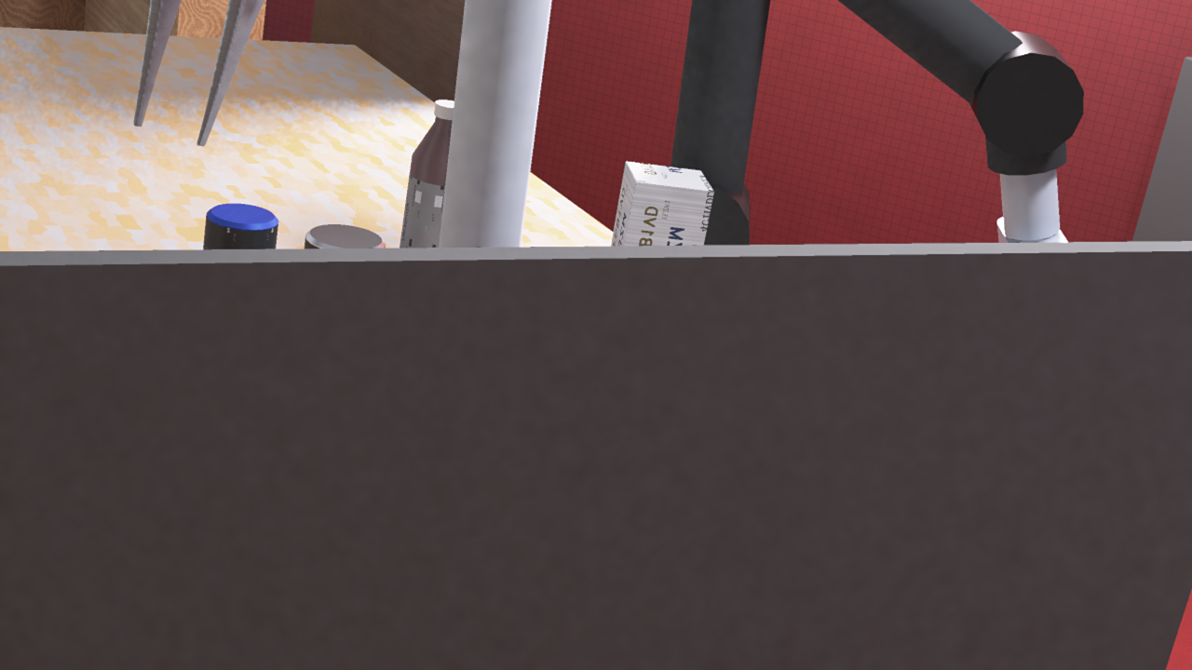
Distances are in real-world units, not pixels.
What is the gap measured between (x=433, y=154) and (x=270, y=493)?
896 millimetres

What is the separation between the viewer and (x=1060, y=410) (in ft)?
4.172

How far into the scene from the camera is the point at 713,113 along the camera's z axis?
172.4cm

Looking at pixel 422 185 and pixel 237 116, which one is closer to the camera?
pixel 422 185

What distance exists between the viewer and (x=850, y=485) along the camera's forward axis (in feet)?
3.946

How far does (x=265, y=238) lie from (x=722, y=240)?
0.440 metres

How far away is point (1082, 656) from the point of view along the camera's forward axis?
1395 mm

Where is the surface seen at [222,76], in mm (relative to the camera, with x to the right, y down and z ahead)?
(-242, -167, 1155)

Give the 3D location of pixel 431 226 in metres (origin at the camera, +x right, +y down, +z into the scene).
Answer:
(-0.172, -0.113, 1.867)

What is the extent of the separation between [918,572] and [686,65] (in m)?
0.648

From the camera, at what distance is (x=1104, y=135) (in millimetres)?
3754

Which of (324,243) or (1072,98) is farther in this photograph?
(324,243)

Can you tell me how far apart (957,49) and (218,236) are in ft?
2.314

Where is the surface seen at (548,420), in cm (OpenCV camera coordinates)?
(-2.9, 5.1, 106.3)

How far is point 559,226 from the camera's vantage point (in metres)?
2.180

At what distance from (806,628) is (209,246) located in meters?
0.700

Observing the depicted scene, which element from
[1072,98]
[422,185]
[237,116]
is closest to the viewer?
[1072,98]

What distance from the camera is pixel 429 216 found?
1863 mm

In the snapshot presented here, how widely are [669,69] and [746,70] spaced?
2478 millimetres

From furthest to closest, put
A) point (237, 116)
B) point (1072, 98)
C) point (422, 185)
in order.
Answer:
point (237, 116)
point (422, 185)
point (1072, 98)

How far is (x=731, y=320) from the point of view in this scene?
109.9 cm

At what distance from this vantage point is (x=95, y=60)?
254.8 cm
